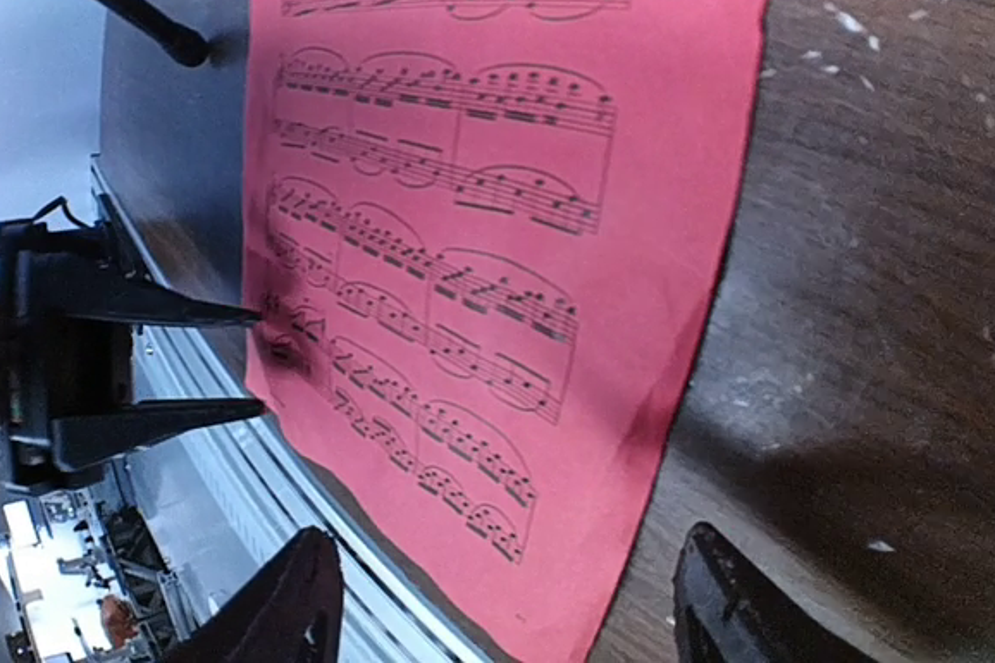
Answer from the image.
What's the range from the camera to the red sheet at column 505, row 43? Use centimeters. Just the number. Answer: 13
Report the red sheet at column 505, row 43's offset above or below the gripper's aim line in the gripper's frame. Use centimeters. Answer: 8 up
